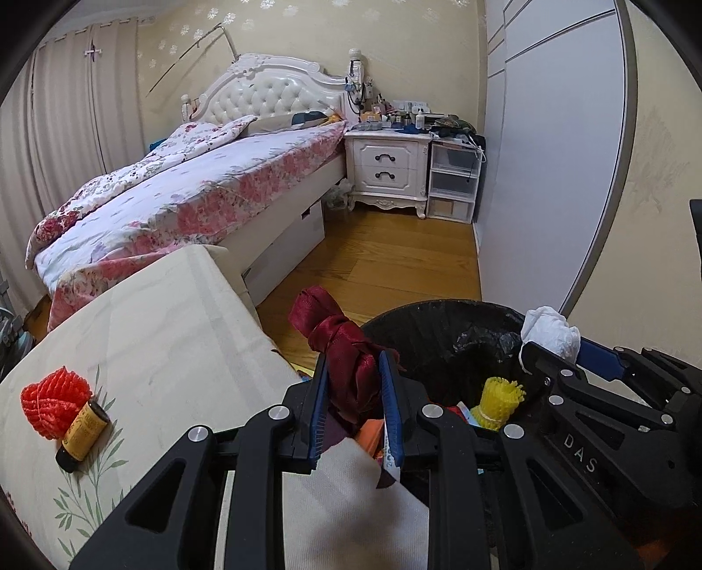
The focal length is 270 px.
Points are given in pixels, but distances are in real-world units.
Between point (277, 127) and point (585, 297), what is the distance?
1887 millimetres

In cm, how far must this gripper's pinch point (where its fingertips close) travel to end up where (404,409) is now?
5.6

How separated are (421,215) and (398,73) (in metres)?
1.12

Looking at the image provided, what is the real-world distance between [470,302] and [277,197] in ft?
3.08

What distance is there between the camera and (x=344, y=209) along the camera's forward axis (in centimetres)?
164.6

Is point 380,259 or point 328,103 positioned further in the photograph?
point 328,103

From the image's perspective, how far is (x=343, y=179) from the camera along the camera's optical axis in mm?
1518

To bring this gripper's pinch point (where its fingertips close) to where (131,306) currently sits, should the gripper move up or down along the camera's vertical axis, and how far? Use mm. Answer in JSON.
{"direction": "up", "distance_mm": 22}

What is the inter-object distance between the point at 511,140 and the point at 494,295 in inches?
23.96

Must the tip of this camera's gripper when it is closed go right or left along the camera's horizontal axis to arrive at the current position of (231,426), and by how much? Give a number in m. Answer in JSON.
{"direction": "left", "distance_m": 0.074}

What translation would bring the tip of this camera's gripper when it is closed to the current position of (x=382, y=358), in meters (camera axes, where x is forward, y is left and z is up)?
(-0.019, -0.012, 0.008)

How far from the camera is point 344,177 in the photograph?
1.66m

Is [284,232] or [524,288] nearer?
[524,288]

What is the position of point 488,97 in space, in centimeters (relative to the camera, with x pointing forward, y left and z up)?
(117.4, -82.7, 121.2)

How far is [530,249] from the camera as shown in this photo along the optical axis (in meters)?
0.59

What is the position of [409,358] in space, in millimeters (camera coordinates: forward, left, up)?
(299, -62, -74)

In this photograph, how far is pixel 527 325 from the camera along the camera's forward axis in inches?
5.74

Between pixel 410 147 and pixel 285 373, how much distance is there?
1610 mm

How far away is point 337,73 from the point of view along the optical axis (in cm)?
151.2

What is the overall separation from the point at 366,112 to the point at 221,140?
3.345 ft

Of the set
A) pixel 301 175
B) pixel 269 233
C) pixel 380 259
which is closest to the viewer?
pixel 269 233

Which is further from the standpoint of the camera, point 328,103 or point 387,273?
point 328,103

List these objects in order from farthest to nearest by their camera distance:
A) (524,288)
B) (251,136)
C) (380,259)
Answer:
(251,136)
(380,259)
(524,288)

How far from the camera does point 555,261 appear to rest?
0.44 m

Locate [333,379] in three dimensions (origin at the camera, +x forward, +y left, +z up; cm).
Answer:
(11.0, 0.9, -3.6)

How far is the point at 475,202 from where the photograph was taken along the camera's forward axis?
1579mm

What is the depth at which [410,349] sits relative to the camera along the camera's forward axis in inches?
11.83
